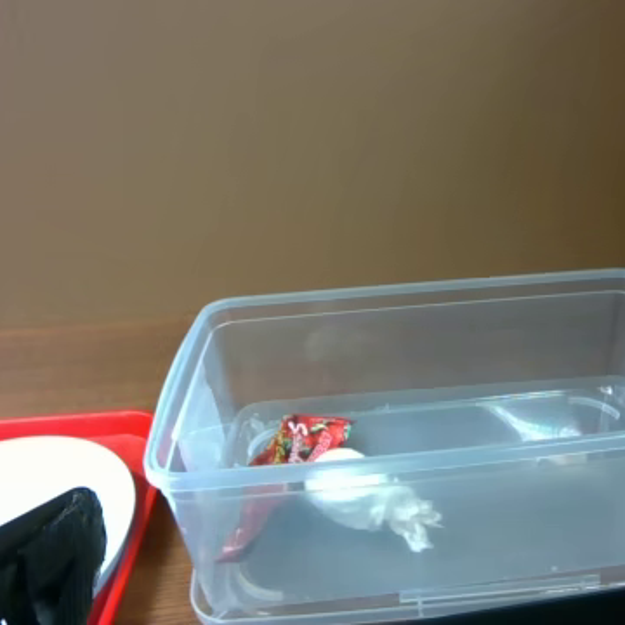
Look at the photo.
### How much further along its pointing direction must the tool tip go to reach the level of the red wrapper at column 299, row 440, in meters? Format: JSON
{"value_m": 0.241}

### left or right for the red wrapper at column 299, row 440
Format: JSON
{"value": "left"}

